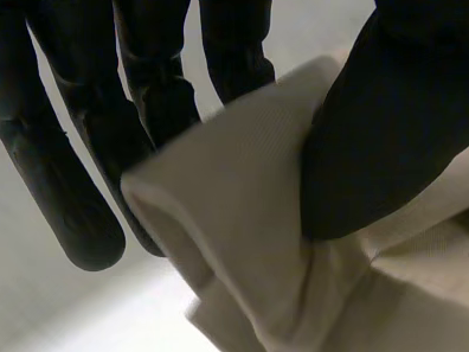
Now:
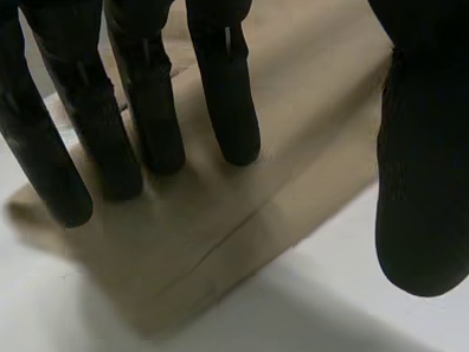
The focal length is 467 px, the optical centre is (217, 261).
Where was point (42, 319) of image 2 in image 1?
out of view
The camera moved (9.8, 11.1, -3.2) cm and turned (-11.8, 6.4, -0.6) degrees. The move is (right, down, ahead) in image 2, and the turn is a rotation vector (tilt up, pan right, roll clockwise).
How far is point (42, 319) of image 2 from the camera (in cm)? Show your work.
Same point in image 1: out of view, so can't triangulate
Depth ≈ 32.3 cm
